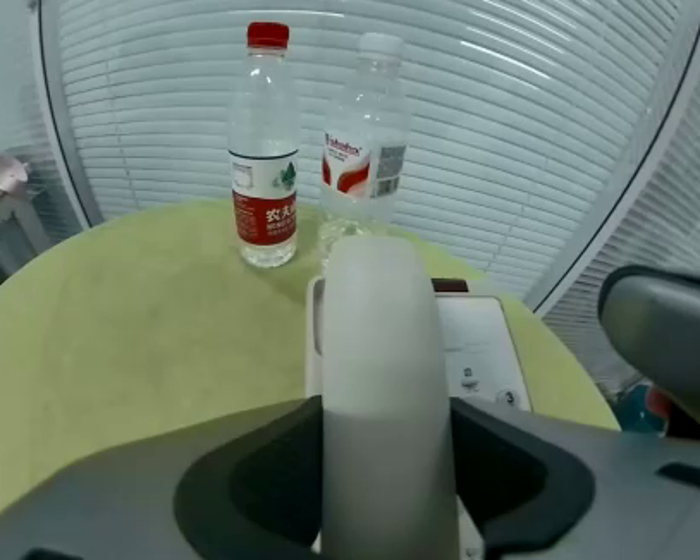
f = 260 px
Query: Nearer to camera: pixel <355, 450>, or pixel <582, 91>?
Result: pixel <355, 450>
Query: Check: pixel <389, 397> nearer than 5.2cm to camera? Yes or no?
Result: no
Query: Work out how far pixel <279, 291> is from pixel <429, 421>.
Result: 21.6cm
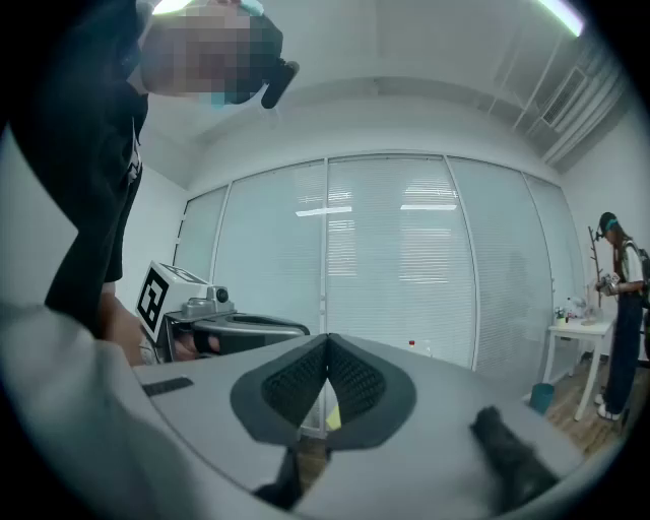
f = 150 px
Query: Nearer to camera: pixel <301, 166>, or pixel <378, 243>?
Result: pixel <378, 243>
Query: Check: pixel <362, 142> nearer than 300cm to camera? Yes or no?
Result: yes
Query: Work out how far pixel <378, 243> is from pixel <301, 166>.
Result: 103.6cm
